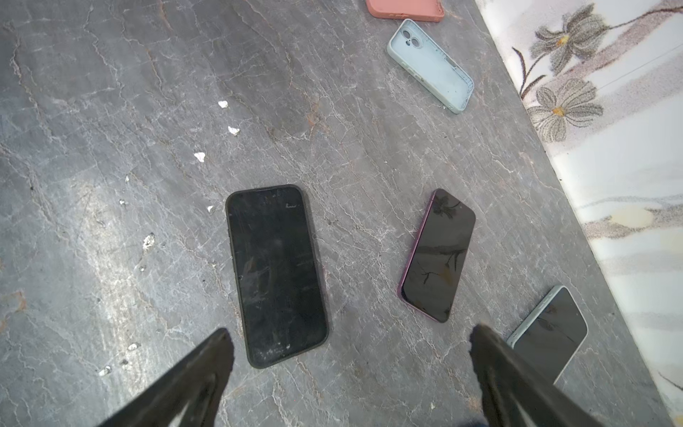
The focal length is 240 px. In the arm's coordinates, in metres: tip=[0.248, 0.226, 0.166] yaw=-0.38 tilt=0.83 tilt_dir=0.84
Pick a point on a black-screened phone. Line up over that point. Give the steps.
Black-screened phone: pixel (274, 258)
Where the gripper would land: (292, 309)
Offset right in the image ≈ -0.020 m
Offset up in the image ≈ 0.043 m
Image right, in the arm's axes = (cos(yaw), sin(yaw)) = (cos(-0.38), sin(-0.38)) = (0.929, -0.371)
Image up, in the arm's axes = (-sin(yaw), cos(yaw)) = (0.371, 0.929)
Move = offset right × image right + offset up × image up = -0.020 × (0.929, -0.371) + 0.043 × (0.371, 0.929) = (-0.003, 0.047) m
New position = tip + move = (0.248, 0.226) + (-0.003, 0.047) = (0.245, 0.273) m
Length of the move = √((-0.003)² + 0.047²) = 0.047 m
Lined up before the move (within 0.02 m)? 0.047 ≥ 0.02, so no
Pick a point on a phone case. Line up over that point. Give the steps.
Phone case: pixel (413, 49)
Where the gripper would land: (292, 309)
Offset right in the image ≈ 0.162 m
Offset up in the image ≈ 0.345 m
Image right, in the arm's axes = (cos(yaw), sin(yaw)) = (cos(-0.38), sin(-0.38)) = (0.929, -0.371)
Image up, in the arm's axes = (-sin(yaw), cos(yaw)) = (0.371, 0.929)
Move = offset right × image right + offset up × image up = 0.162 × (0.929, -0.371) + 0.345 × (0.371, 0.929) = (0.278, 0.260) m
New position = tip + move = (0.248, 0.226) + (0.278, 0.260) = (0.526, 0.486) m
Length of the move = √(0.278² + 0.260²) = 0.381 m
Lined up before the move (within 0.02 m)? 0.381 ≥ 0.02, so no
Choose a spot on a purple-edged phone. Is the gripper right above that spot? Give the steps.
Purple-edged phone: pixel (428, 286)
Where the gripper would land: (292, 309)
Offset right in the image ≈ 0.154 m
Offset up in the image ≈ 0.017 m
Image right, in the arm's axes = (cos(yaw), sin(yaw)) = (cos(-0.38), sin(-0.38)) = (0.929, -0.371)
Image up, in the arm's axes = (-sin(yaw), cos(yaw)) = (0.371, 0.929)
Move = offset right × image right + offset up × image up = 0.154 × (0.929, -0.371) + 0.017 × (0.371, 0.929) = (0.149, -0.041) m
New position = tip + move = (0.248, 0.226) + (0.149, -0.041) = (0.397, 0.185) m
Length of the move = √(0.149² + (-0.041)²) = 0.155 m
Lined up (within 0.02 m)? 0.155 ≥ 0.02, so no
